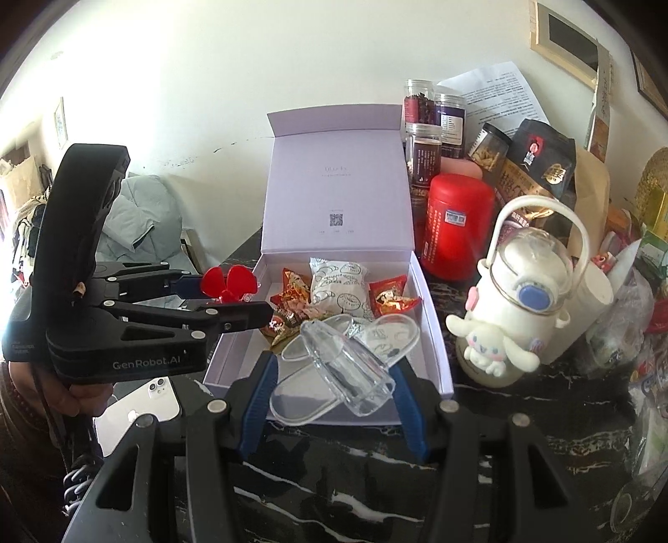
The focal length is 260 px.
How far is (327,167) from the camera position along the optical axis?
1.243 feet

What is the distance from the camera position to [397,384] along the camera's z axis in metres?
0.098

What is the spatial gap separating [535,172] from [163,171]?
1.051 meters

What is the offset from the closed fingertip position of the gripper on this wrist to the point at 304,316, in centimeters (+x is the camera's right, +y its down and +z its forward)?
(-3.0, -0.8, 14.3)

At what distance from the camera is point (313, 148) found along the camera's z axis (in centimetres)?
38.7

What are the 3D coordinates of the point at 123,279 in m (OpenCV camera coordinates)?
(-0.140, -0.006, 0.131)

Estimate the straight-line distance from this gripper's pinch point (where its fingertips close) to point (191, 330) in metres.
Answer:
0.073

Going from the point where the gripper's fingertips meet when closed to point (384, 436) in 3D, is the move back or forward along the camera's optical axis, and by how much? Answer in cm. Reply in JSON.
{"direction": "forward", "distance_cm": 8.5}

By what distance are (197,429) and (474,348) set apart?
21.8cm

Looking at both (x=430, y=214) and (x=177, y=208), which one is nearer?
(x=430, y=214)

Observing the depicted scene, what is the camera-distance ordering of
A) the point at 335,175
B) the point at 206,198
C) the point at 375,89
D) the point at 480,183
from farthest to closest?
the point at 206,198 > the point at 375,89 > the point at 335,175 > the point at 480,183

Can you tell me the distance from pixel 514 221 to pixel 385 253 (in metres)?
0.204

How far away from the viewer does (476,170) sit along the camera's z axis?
359 millimetres

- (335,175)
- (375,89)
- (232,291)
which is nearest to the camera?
(232,291)

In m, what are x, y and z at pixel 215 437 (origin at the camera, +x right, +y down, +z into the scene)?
(-0.034, 0.043, 0.060)

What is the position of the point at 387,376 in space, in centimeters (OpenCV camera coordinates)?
(2.3, 3.6, 10.1)

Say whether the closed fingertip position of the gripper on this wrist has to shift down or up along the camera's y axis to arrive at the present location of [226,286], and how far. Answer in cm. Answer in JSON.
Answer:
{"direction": "up", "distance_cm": 3.8}

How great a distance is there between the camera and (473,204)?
11.52 inches

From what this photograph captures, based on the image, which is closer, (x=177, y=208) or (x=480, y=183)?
(x=480, y=183)

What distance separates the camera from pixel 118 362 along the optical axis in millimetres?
76

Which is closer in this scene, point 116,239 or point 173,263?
point 116,239

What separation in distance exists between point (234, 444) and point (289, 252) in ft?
1.059

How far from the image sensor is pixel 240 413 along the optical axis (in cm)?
7.4

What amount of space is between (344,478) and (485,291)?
0.211 metres

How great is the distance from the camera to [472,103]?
336 mm

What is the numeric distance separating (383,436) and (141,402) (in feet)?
0.945

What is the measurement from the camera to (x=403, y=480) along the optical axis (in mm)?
177
